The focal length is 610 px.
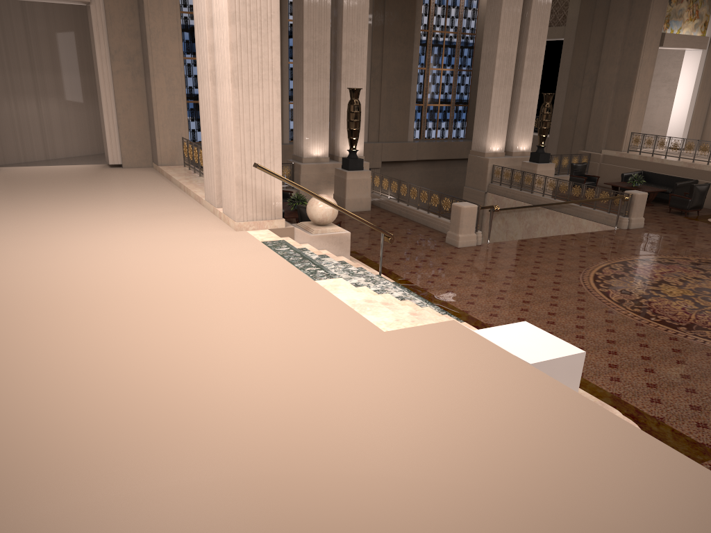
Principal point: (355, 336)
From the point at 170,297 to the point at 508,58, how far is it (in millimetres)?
14670

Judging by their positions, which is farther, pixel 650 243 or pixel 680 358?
pixel 650 243

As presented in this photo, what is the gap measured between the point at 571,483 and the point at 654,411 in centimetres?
334

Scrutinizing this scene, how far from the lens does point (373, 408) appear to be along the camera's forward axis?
4.23 meters

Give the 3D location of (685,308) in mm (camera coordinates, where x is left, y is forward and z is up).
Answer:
(-5005, 9274, 428)

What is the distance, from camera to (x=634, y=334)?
323 inches

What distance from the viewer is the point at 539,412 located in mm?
4253

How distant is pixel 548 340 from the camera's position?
5.84 m

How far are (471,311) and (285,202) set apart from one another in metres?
6.26

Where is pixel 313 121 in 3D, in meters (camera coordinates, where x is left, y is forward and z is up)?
(1.05, 15.28, 5.39)

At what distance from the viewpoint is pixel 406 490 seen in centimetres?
340

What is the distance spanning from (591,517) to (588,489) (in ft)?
0.82

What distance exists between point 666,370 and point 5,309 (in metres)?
7.12

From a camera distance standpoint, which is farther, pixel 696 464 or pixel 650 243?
pixel 650 243

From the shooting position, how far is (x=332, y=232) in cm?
948

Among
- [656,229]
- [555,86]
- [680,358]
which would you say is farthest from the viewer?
[555,86]

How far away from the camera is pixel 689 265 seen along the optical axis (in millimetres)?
11511

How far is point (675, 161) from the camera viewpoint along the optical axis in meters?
17.7

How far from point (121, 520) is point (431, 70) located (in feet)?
80.3

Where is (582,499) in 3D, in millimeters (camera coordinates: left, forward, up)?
(-1257, 3382, -900)

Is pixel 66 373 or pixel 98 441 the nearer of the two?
pixel 98 441

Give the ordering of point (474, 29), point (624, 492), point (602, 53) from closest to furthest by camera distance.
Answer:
point (624, 492) → point (602, 53) → point (474, 29)

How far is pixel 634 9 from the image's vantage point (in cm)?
1837
